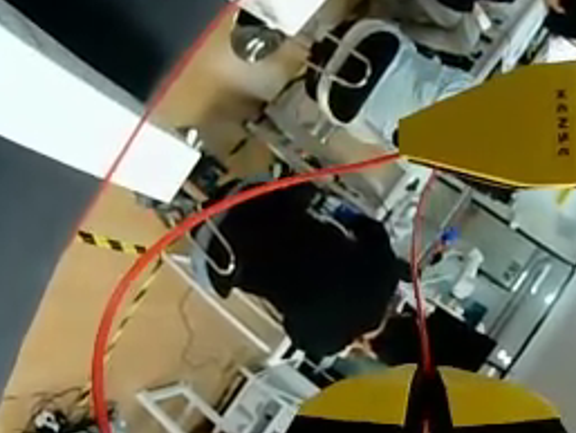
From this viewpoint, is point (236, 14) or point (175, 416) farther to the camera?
point (175, 416)

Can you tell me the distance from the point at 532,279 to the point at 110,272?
531.1 centimetres

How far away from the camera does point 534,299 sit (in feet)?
18.097

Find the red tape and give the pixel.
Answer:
(110,319)

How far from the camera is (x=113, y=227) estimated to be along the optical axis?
1.841 m

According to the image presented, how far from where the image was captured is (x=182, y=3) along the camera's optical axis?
46.7 centimetres

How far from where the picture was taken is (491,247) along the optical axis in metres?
5.720

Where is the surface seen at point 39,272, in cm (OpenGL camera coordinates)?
(-32.0, -7.6, -53.6)

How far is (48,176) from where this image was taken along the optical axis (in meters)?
0.469

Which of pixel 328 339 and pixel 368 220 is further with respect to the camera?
pixel 368 220

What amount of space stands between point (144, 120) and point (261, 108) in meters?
1.849

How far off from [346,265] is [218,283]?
427mm

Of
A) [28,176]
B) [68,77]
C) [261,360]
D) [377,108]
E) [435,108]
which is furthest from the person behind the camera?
[261,360]

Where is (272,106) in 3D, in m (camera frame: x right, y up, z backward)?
(-0.084, 0.505, -2.178)

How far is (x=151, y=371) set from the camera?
288.6 cm

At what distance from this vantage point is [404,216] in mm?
1906

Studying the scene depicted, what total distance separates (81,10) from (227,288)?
4.021 feet

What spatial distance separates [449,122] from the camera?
0.324 feet
